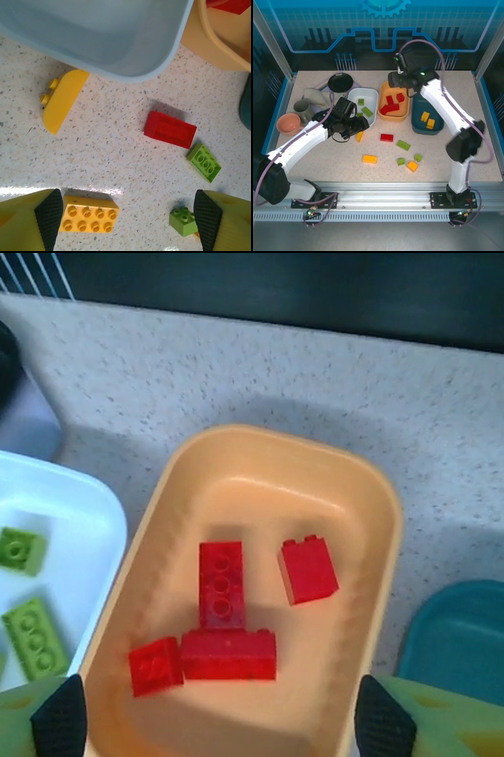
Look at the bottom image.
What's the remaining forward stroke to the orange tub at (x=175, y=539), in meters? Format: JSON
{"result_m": 0.261}
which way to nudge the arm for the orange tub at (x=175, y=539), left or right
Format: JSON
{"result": "left"}
